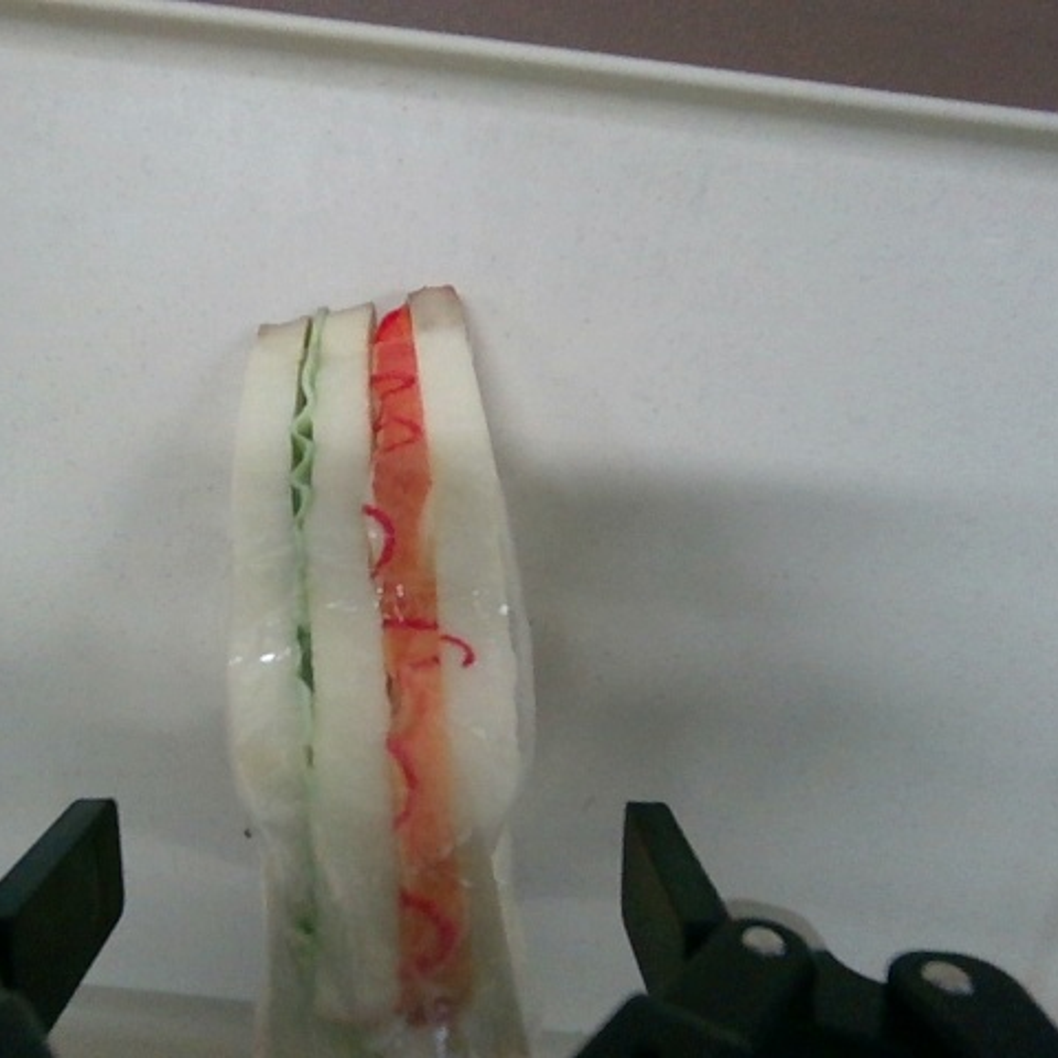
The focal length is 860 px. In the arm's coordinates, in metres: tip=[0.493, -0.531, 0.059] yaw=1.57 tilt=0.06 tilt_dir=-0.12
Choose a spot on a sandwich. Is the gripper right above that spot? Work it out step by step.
Sandwich: pixel (378, 664)
Spot straight below the gripper: (378, 814)
Error right in the image ≈ 0.001 m
Error up in the image ≈ 0.034 m
Image right, in the arm's axes = (cos(yaw), sin(yaw)) = (cos(1.57), sin(1.57)) = (0.001, 1.000)
Image up, in the arm's axes = (-sin(yaw), cos(yaw)) = (-1.000, 0.001)
Move = error right × image right + error up × image up = 0.001 × (0.001, 1.000) + 0.034 × (-1.000, 0.001) = (-0.034, 0.001) m
Goal = tip + move = (0.493, -0.531) + (-0.034, 0.001) = (0.459, -0.530) m
Length of the move = √((-0.034)² + 0.001²) = 0.034 m
Lined up (within 0.02 m)? 0.034 ≥ 0.02, so no
